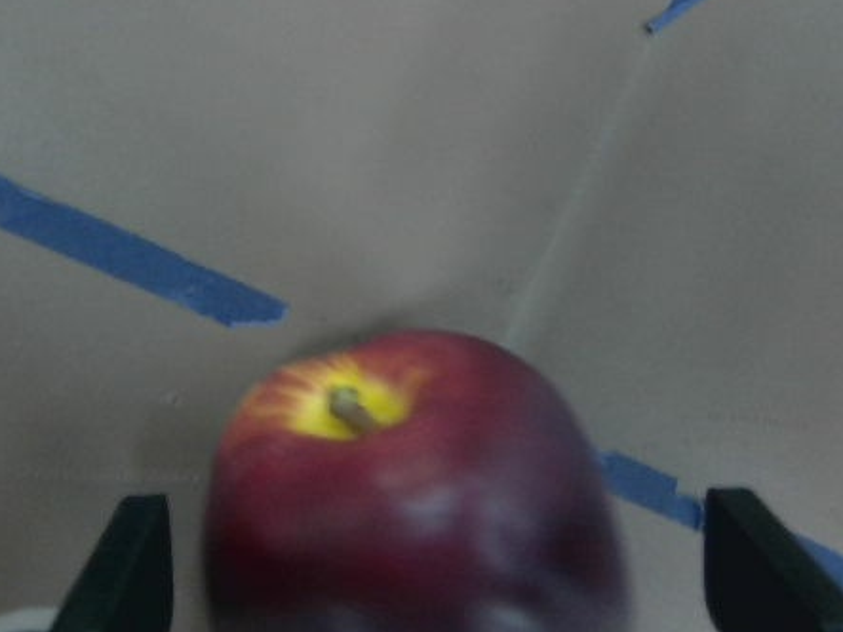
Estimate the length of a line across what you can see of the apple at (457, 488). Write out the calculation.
Real size ~ 8.5 cm
Edges: (210, 488), (604, 488)
Apparent size = 604 - 210 = 394 px
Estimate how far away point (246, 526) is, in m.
0.18
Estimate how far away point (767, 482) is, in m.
0.23
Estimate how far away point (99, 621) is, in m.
0.11
